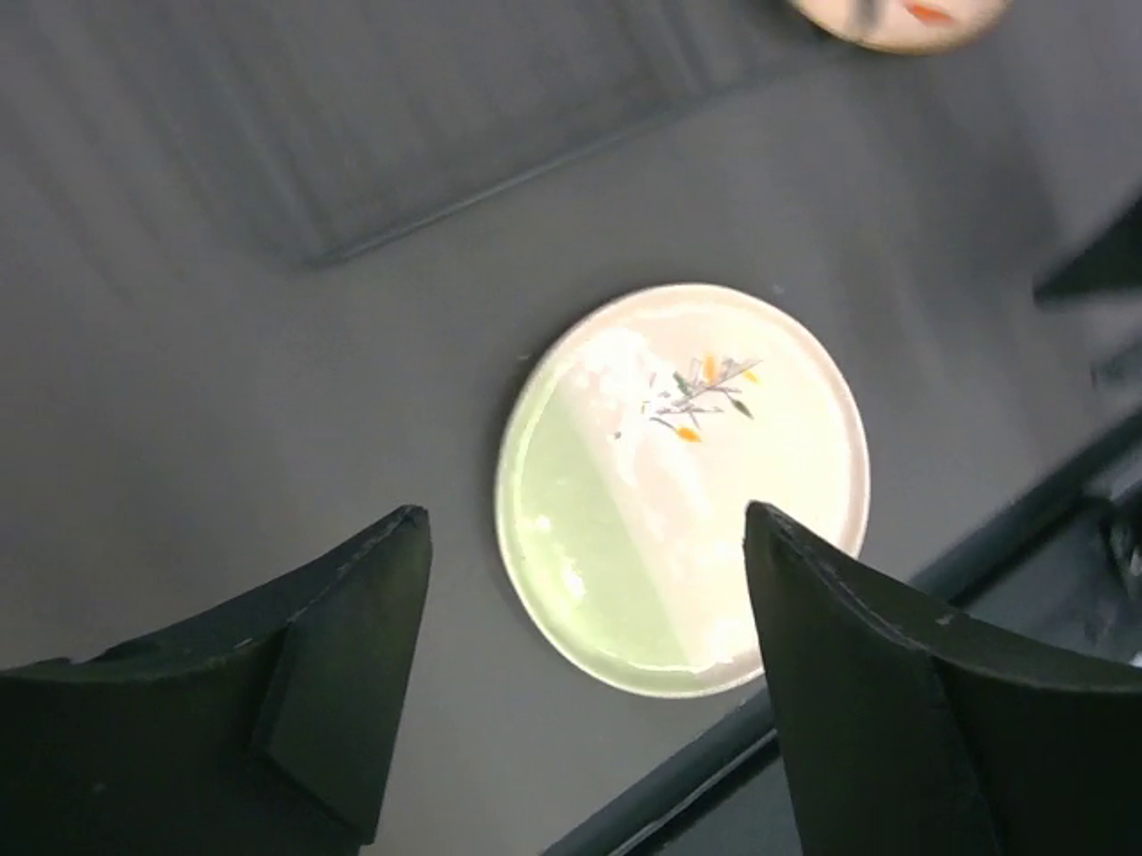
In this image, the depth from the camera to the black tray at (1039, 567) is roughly 44.8 centimeters.
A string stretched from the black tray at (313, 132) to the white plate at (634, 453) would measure 20.8 centimeters.
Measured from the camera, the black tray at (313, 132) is 30.1 centimeters away.
